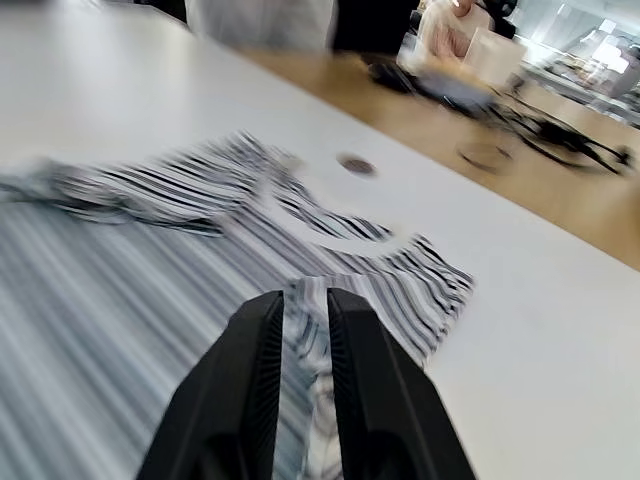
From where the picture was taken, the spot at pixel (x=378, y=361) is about 65 millimetres away.
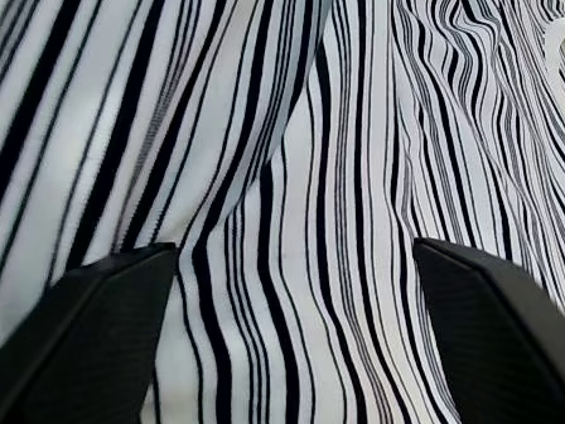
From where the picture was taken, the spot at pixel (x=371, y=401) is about 125 millimetres away.
